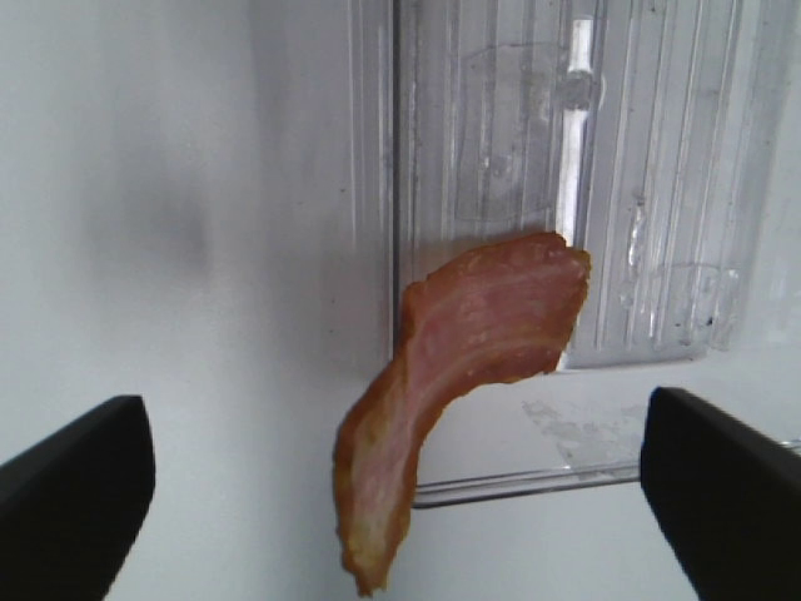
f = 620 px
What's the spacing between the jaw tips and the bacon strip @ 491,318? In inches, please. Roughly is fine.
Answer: 3 in away.
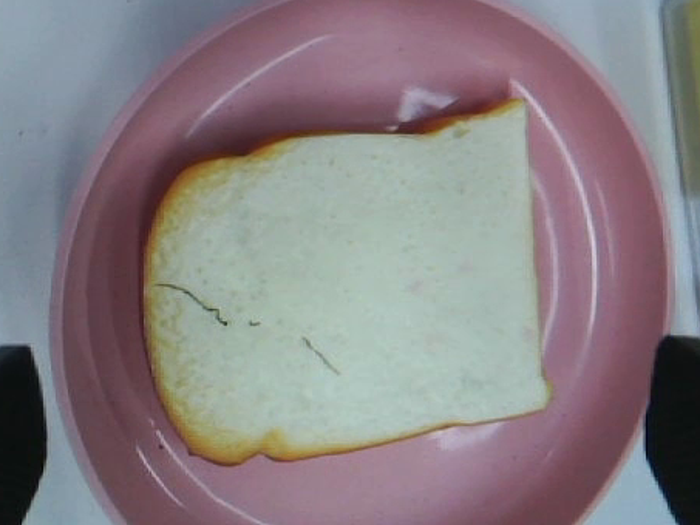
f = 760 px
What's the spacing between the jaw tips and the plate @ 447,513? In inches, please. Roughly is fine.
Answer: 7 in away.
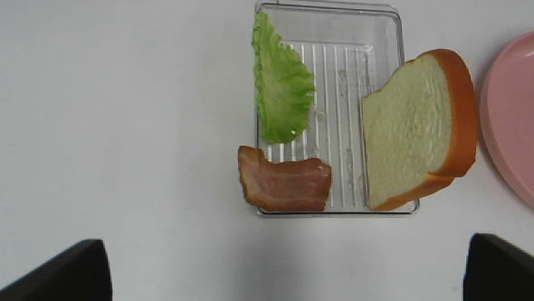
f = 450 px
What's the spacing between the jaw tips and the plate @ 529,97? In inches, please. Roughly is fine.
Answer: 17 in away.
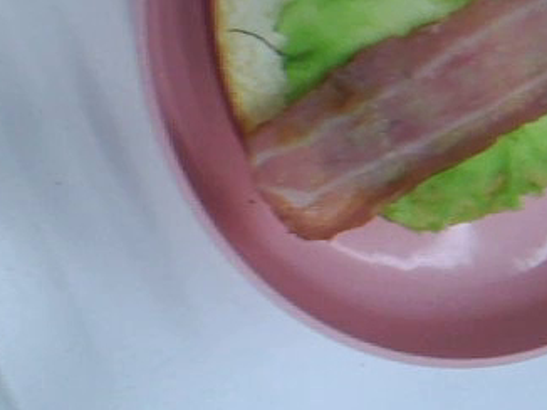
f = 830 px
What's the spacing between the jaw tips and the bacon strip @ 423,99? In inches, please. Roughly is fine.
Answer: 6 in away.
